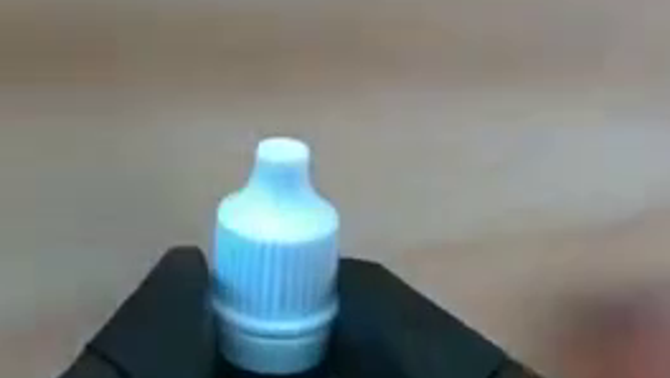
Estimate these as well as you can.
Looking through the camera, the white-capped bottle at [275, 277] is about 9 centimetres away.
The distance from the camera to the point at [82, 148] is 11 centimetres.
Along the camera's viewing axis, the point at [650, 150] is 14 centimetres out.
When the point at [272, 298] and the point at [244, 120] are compared by camera distance, the farther is the point at [244, 120].
From where the picture was taken, the point at [318, 49] is about 12 centimetres away.
The distance separating the white-capped bottle at [275, 277] and the point at [52, 105] is roughly 4 centimetres.
The range from the camera to the point at [52, 105] is 11 centimetres.
In the real scene, the point at [272, 298] and the point at [82, 148] are separated by 4 centimetres, point to point.
